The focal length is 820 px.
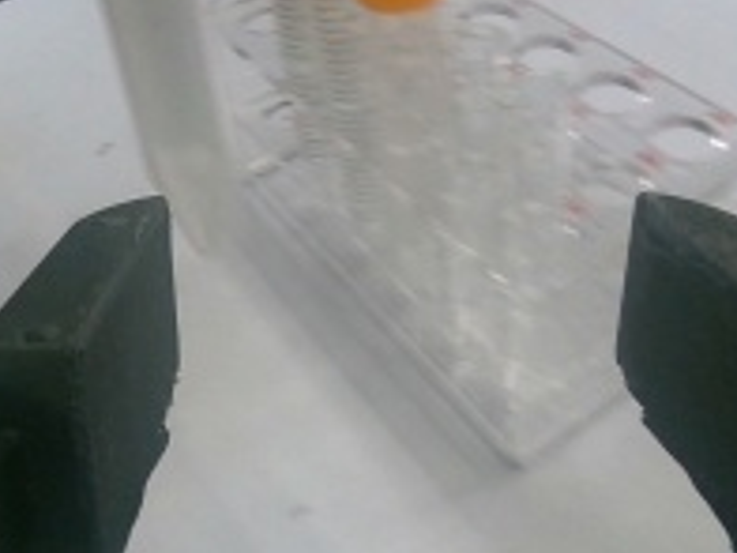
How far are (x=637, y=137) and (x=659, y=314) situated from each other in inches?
4.63

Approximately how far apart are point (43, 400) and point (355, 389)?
0.18 metres

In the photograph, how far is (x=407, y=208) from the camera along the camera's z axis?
20.5 cm

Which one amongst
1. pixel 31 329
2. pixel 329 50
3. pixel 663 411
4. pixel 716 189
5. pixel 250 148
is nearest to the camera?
pixel 31 329

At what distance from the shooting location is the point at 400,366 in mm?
248

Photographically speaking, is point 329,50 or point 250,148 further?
point 250,148

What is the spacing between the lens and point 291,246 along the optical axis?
284mm

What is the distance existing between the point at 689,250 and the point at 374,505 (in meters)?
0.15

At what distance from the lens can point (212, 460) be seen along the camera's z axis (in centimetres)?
23.3

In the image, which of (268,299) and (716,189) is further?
(268,299)

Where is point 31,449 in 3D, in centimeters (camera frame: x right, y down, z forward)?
(-3.0, 1.6, 7.2)

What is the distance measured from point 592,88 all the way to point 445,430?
0.10m

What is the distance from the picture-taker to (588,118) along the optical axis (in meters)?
0.21

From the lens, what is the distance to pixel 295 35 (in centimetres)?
22.4

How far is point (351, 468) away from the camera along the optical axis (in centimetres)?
22.8

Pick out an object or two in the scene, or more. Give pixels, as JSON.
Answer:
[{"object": "clear plastic rack", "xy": [599, 189]}]

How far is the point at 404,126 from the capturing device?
211 mm

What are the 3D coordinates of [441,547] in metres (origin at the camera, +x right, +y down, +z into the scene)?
(0.019, 0.069, 0.211)
